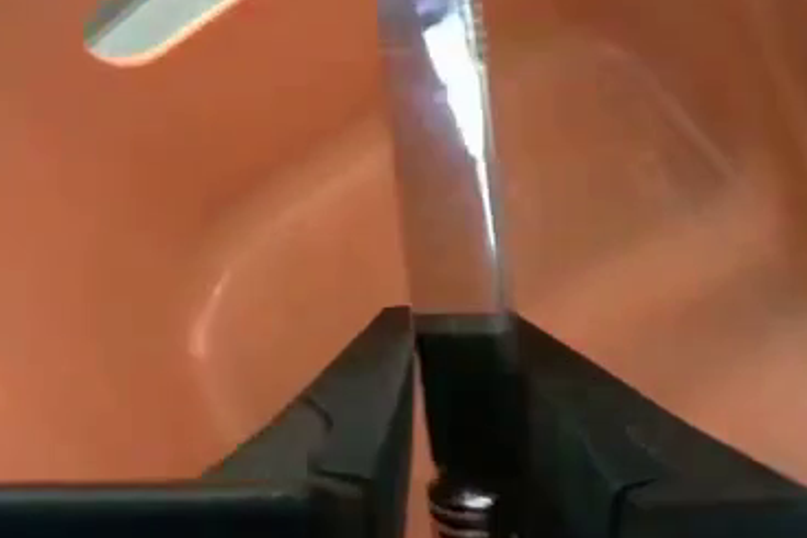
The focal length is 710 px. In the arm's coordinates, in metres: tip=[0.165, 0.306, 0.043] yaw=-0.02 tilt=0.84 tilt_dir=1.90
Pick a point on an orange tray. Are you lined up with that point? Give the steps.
Orange tray: at (5, 271)
Going straight down, the gripper lands at: (449, 336)
Error right in the picture ~ -0.076 m
Error up in the picture ~ 0.014 m
Picture right, in the arm's axes = (cos(yaw), sin(yaw)) = (cos(-0.02), sin(-0.02)) = (1.000, -0.020)
Picture up, in the arm's axes = (-sin(yaw), cos(yaw)) = (0.020, 1.000)
Move = error right * picture right + error up * picture up = -0.076 * (1.000, -0.020) + 0.014 * (0.020, 1.000) = (-0.076, 0.016) m
Target = tip + move = (0.165, 0.306) + (-0.076, 0.016) = (0.089, 0.322) m
Length of the move = sqrt((-0.076)**2 + 0.016**2) = 0.078 m
Lined up (within 0.02 m)? 0.078 >= 0.02, so no
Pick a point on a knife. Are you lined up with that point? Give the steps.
Knife: at (441, 141)
Going straight down, the gripper lands at: (449, 336)
Error right in the picture ~ 0.009 m
Error up in the picture ~ 0.015 m
Picture right, in the arm's axes = (cos(yaw), sin(yaw)) = (cos(-0.02), sin(-0.02)) = (1.000, -0.020)
Picture up, in the arm's axes = (-sin(yaw), cos(yaw)) = (0.020, 1.000)
Move = error right * picture right + error up * picture up = 0.009 * (1.000, -0.020) + 0.015 * (0.020, 1.000) = (0.009, 0.015) m
Target = tip + move = (0.165, 0.306) + (0.009, 0.015) = (0.174, 0.321) m
Length of the move = sqrt(0.009**2 + 0.015**2) = 0.017 m
Lined up (within 0.02 m)? 0.017 < 0.02, so yes
